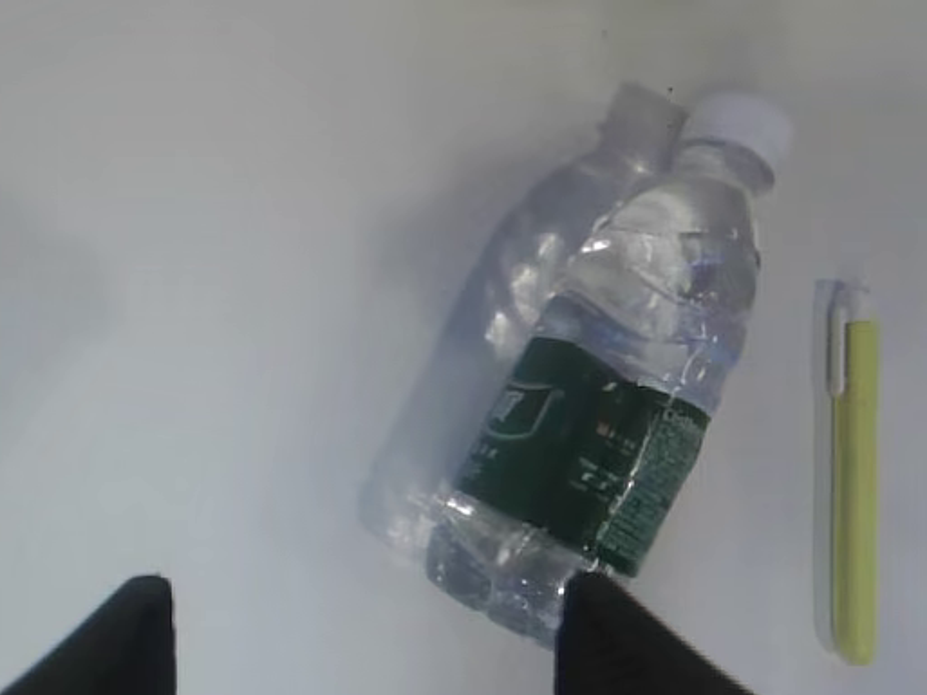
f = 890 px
what's the side-to-side gap from the fingers to the bottle
(Unit: metres)
0.071 to the right
what's the side-to-side gap from the fingers to the yellow-green pen
(Unit: metres)
0.169 to the right
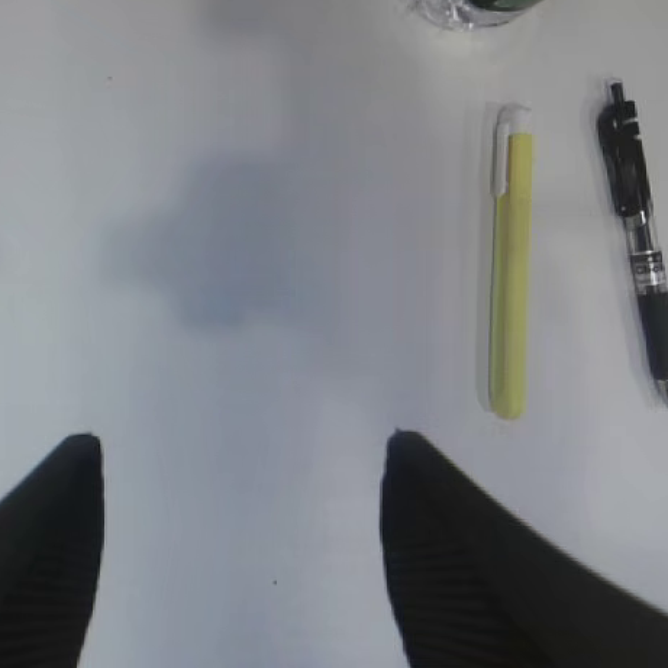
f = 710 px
what's the side-to-side gap from the fingers to the yellow knife
(Unit: metres)
0.112 to the right
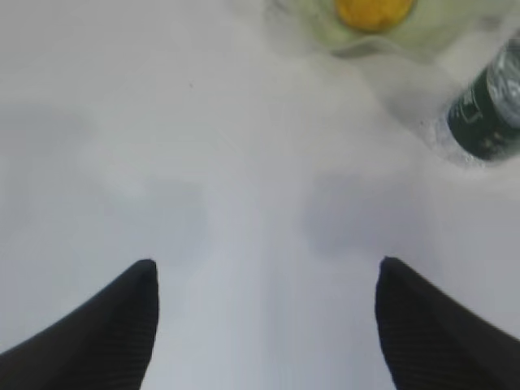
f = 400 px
what's the side-to-side gap from the fingers to the bottle seen at x=491, y=113
(Unit: metres)
0.136 to the right
